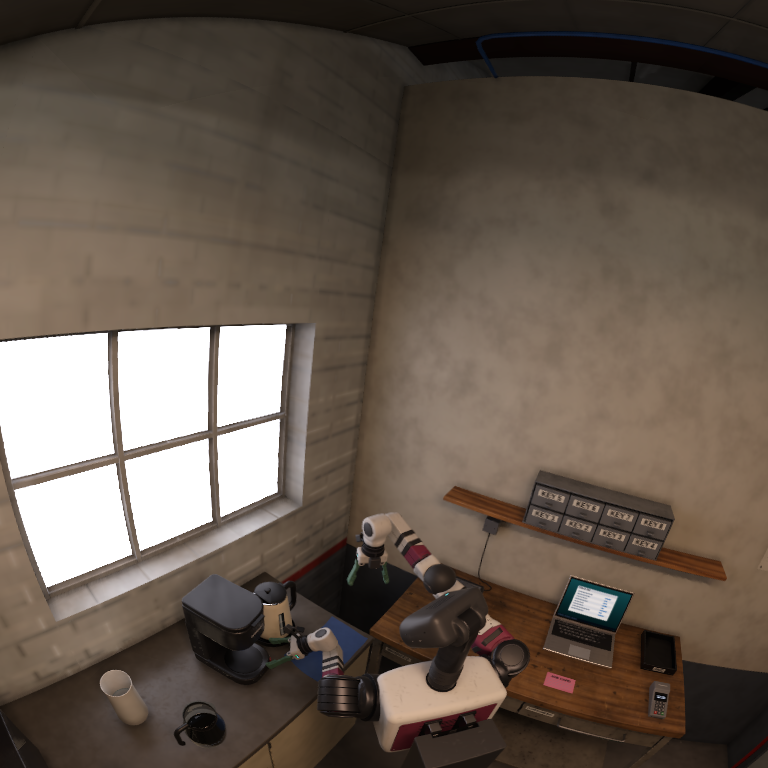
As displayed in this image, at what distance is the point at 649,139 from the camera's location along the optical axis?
111.7 centimetres

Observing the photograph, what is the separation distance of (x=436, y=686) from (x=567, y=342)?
1302 mm

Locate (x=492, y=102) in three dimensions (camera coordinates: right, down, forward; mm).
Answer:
(500, -1298, 1428)

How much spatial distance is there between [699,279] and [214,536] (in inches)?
85.69

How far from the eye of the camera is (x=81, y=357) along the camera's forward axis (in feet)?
2.929

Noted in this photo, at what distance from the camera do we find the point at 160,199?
2.817 feet

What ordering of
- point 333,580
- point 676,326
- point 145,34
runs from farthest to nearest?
point 333,580
point 676,326
point 145,34

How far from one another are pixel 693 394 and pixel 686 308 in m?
0.337

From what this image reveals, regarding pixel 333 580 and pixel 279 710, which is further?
pixel 333 580

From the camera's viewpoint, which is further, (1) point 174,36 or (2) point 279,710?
(2) point 279,710

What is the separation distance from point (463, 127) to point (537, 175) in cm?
43.6

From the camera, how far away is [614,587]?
136.9 cm

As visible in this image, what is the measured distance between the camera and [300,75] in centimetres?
109.9

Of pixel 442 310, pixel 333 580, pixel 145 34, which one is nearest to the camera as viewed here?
pixel 145 34

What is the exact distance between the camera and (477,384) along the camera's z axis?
167.8 cm

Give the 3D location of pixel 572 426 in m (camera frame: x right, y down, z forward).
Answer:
(0.779, 0.176, 1.480)

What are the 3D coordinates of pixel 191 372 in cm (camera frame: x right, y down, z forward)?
(-67.7, -4.0, 126.0)

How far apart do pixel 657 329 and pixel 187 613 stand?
193.3 centimetres

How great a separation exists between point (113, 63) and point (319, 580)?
2.446 metres

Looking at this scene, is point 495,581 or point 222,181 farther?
point 495,581

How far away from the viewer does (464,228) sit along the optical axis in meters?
1.607

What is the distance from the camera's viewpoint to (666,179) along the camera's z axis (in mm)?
1121

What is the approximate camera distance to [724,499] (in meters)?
1.139
